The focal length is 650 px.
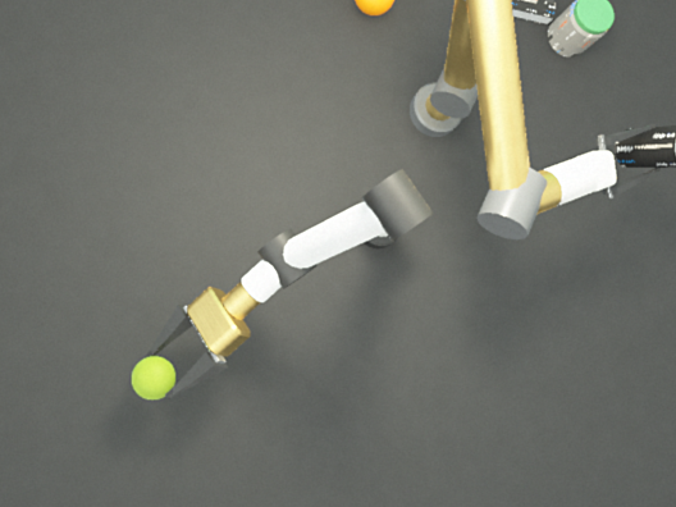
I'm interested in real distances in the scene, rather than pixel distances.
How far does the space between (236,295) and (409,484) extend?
0.490 meters

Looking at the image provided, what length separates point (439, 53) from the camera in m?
1.324

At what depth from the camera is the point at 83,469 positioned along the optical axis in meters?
1.033

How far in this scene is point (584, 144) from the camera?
136.3 centimetres

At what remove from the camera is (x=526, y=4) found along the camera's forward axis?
136.3cm

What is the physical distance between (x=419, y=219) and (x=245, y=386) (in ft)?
1.656

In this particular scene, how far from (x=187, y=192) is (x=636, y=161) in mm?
767

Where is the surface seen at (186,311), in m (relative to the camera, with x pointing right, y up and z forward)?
(-0.230, -0.089, 0.982)

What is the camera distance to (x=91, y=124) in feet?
3.733

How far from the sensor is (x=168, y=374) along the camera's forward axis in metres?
0.964

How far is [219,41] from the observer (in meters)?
1.221

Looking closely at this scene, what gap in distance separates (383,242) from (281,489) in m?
0.466

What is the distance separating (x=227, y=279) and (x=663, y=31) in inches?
43.38

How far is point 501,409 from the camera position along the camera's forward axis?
1.215m

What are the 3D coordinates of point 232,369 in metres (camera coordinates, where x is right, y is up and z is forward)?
(-0.182, -0.200, 1.116)

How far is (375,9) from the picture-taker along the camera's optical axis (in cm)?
125.8

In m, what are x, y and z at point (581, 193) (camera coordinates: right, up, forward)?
(0.368, 0.090, 1.000)

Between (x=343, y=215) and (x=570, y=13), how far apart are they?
0.775m
